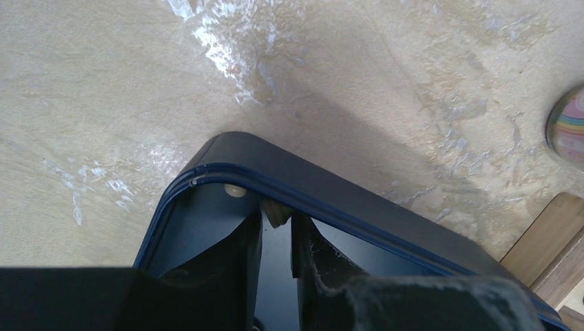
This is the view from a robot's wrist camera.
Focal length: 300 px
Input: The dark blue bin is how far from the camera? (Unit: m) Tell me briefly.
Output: The depth is 0.095 meters.
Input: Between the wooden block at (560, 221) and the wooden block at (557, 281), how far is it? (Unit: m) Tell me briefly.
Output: My estimate is 0.032 meters.
